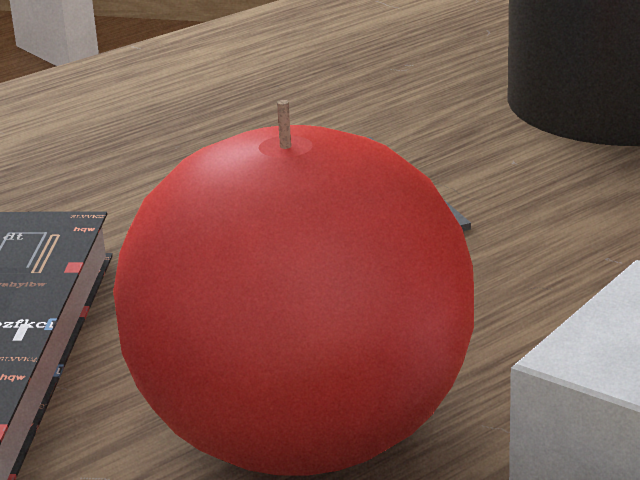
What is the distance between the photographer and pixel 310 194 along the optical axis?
12.00 inches

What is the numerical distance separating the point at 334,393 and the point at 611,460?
0.187 ft

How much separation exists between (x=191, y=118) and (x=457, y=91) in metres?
0.10

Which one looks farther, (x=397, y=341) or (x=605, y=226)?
(x=605, y=226)

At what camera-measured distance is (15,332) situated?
0.37 m

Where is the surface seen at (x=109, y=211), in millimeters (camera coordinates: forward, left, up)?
(465, 65, 9)

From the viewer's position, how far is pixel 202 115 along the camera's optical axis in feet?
1.74

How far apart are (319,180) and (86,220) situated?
136 millimetres

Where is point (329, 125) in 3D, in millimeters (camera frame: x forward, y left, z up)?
(517, -3, 40)

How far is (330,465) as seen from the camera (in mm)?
319

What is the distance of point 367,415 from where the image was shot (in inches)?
12.11

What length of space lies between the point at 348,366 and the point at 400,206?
36mm

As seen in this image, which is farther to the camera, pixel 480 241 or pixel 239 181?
pixel 480 241

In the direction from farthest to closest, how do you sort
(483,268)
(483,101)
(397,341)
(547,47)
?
(483,101) → (547,47) → (483,268) → (397,341)

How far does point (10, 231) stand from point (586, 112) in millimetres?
191

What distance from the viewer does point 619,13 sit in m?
0.47

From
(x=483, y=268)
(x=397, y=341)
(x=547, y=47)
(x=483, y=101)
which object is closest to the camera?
(x=397, y=341)

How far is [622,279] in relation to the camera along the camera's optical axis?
314 millimetres

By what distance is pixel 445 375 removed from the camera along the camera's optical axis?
1.047 ft

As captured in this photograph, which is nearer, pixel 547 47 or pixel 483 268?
pixel 483 268

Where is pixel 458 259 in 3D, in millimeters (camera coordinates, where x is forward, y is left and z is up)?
(319, -30, -4)

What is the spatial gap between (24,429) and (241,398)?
7.6cm

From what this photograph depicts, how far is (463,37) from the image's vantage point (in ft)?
1.93
